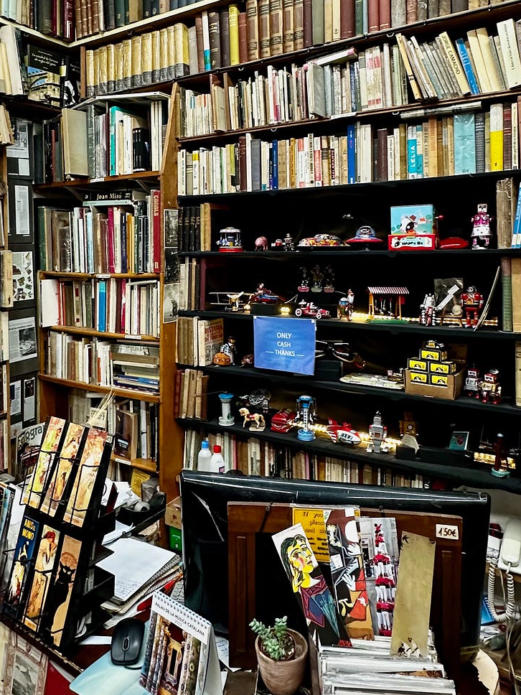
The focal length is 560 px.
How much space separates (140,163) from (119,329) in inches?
35.7

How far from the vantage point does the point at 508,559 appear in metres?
2.02

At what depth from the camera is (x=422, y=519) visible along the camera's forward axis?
111 centimetres

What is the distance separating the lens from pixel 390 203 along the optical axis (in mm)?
2418

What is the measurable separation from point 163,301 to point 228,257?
1.26ft

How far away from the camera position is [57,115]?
9.75 ft

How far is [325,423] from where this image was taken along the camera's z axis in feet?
8.36

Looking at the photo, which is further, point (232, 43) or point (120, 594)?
point (232, 43)

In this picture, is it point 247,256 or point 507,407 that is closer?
point 507,407

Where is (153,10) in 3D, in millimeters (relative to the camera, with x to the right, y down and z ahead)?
(-558, -1770, 2615)

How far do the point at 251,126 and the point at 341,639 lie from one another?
1999 millimetres

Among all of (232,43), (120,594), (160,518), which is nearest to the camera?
(120,594)

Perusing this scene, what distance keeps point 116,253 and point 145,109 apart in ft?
2.75

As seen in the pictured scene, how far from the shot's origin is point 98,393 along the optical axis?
3241 millimetres

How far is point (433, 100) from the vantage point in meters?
1.99

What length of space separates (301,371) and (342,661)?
149cm

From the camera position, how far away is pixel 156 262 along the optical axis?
280 cm

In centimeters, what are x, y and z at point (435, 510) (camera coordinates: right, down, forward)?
(32, 29, 115)

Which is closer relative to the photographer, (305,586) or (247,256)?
(305,586)

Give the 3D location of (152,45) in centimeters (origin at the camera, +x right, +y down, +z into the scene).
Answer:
(-56, -157, 261)

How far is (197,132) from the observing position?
2.56m

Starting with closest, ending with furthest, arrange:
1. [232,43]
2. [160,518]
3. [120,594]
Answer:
[120,594] < [160,518] < [232,43]

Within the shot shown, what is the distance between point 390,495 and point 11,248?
8.55 ft
